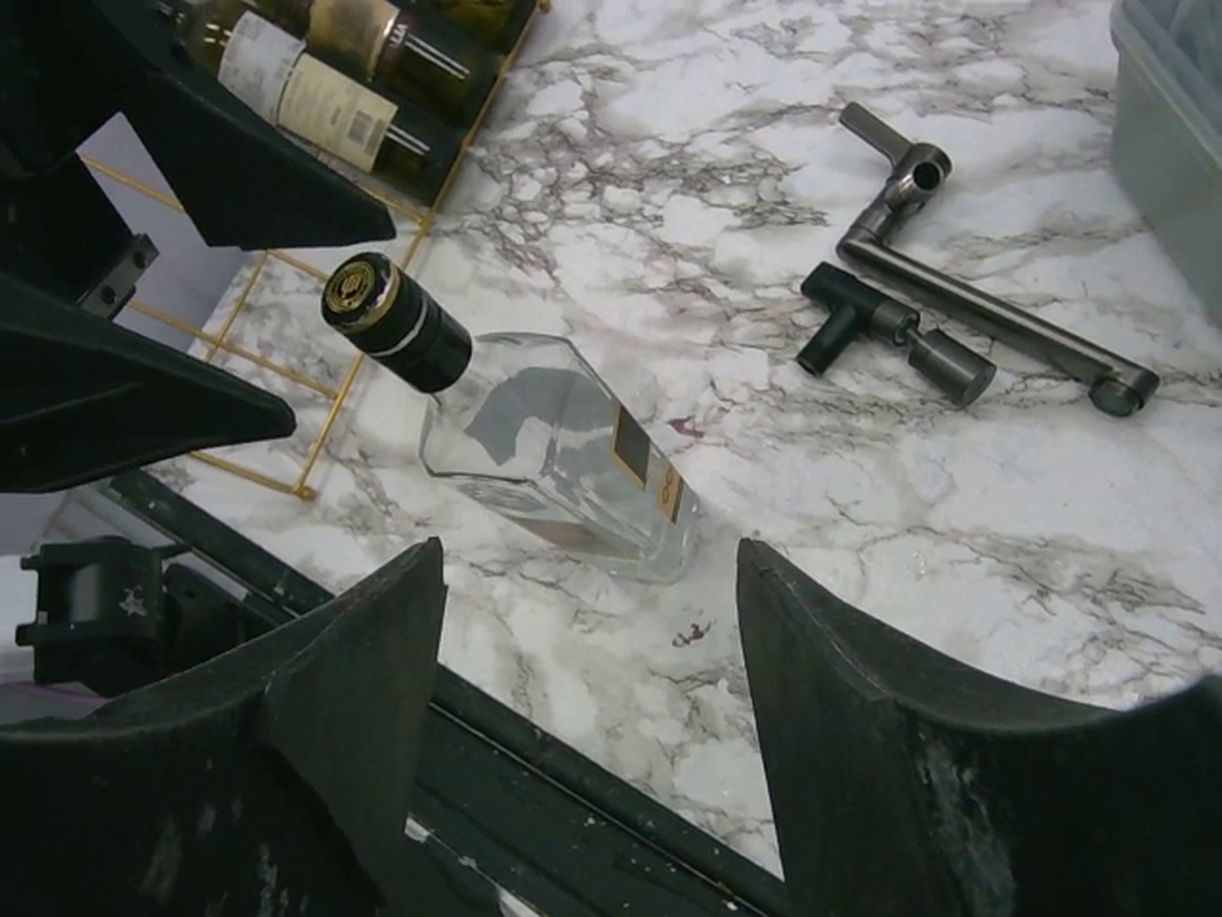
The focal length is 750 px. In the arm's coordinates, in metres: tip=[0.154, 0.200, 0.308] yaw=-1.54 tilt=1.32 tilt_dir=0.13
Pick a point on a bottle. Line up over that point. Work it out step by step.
Bottle: pixel (527, 430)
Spot straight below the gripper: (818, 715)
Offset right in the picture ≈ -0.070 m
Offset up in the picture ≈ 0.090 m
Picture right, in the arm's axes = (cos(yaw), sin(yaw)) = (cos(-1.54), sin(-1.54)) = (0.031, -1.000)
Picture up, in the arm's axes = (-sin(yaw), cos(yaw)) = (1.000, 0.031)
Move = offset right × picture right + offset up × picture up = -0.070 × (0.031, -1.000) + 0.090 × (1.000, 0.031) = (0.088, 0.073) m
New position = tip + move = (0.154, 0.200) + (0.088, 0.073) = (0.242, 0.273) m
Length of the move = √(0.088² + 0.073²) = 0.114 m
Lined up to begin with (within 0.02 m)? 0.114 ≥ 0.02, so no
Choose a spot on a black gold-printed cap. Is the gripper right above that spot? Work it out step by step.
Black gold-printed cap: pixel (375, 304)
Spot straight below the gripper: (818, 715)
Offset right in the picture ≈ -0.078 m
Offset up in the picture ≈ 0.095 m
Picture right, in the arm's axes = (cos(yaw), sin(yaw)) = (cos(-1.54), sin(-1.54)) = (0.031, -1.000)
Picture up, in the arm's axes = (-sin(yaw), cos(yaw)) = (1.000, 0.031)
Move = offset right × picture right + offset up × picture up = -0.078 × (0.031, -1.000) + 0.095 × (1.000, 0.031) = (0.093, 0.081) m
New position = tip + move = (0.154, 0.200) + (0.093, 0.081) = (0.247, 0.281) m
Length of the move = √(0.093² + 0.081²) = 0.123 m
Lined up (within 0.02 m)? 0.123 ≥ 0.02, so no
